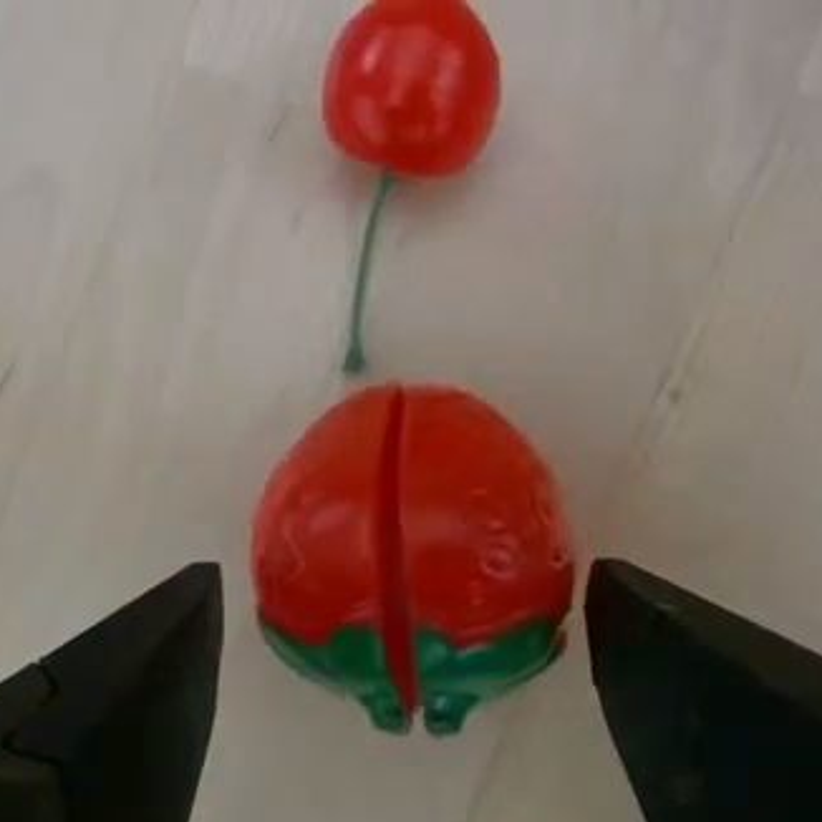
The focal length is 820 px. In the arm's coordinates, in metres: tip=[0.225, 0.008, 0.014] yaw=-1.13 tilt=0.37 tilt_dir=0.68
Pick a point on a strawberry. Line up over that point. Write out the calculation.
Strawberry: pixel (409, 548)
Where the gripper would land: (387, 604)
Offset right in the picture: about 0.002 m
Offset up in the picture: about 0.009 m
Picture right, in the arm's axes = (cos(yaw), sin(yaw)) = (cos(-1.13), sin(-1.13)) = (0.427, -0.904)
Picture up, in the arm's axes = (-sin(yaw), cos(yaw)) = (0.904, 0.427)
Move = offset right * picture right + offset up * picture up = 0.002 * (0.427, -0.904) + 0.009 * (0.904, 0.427) = (0.009, 0.002) m
New position = tip + move = (0.225, 0.008) + (0.009, 0.002) = (0.234, 0.010) m
Length of the move = sqrt(0.009^2 + 0.002^2) = 0.009 m
Lined up before the move (within 0.02 m)? 0.009 < 0.02, so yes
